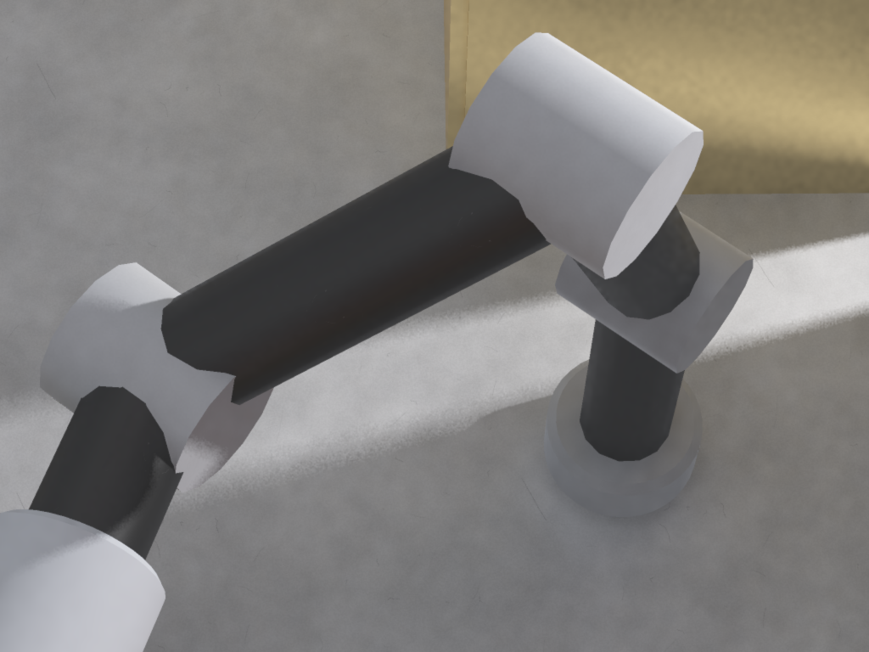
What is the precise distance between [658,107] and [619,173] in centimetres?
3.1

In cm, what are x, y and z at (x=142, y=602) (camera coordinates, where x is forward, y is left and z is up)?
(73.4, 9.2, -8.7)

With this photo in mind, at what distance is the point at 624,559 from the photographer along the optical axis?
1.072 meters

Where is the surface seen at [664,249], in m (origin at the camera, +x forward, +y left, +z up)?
(0.815, -0.080, 0.027)

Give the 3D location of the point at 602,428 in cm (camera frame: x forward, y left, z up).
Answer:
(103.2, -7.5, -4.5)

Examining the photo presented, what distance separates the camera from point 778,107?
108.2 cm

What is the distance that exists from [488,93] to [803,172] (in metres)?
0.459

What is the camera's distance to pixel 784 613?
41.78 inches

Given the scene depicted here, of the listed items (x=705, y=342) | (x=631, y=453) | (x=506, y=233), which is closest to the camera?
(x=506, y=233)

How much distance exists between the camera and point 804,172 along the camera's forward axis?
113.8 cm

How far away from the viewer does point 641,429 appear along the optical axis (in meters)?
1.023

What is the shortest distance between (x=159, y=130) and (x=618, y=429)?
0.299 meters

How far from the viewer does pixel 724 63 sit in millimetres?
1047

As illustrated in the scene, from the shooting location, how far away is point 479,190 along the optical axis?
719 millimetres

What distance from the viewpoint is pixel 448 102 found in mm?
1083

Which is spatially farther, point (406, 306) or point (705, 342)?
point (705, 342)

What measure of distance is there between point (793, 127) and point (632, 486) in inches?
7.50

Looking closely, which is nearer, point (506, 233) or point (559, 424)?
point (506, 233)

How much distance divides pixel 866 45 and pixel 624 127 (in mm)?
366

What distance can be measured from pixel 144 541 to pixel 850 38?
0.439 m

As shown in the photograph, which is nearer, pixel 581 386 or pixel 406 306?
pixel 406 306

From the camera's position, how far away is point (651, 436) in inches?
40.78

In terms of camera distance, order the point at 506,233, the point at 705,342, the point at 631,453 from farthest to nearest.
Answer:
the point at 631,453 > the point at 705,342 > the point at 506,233
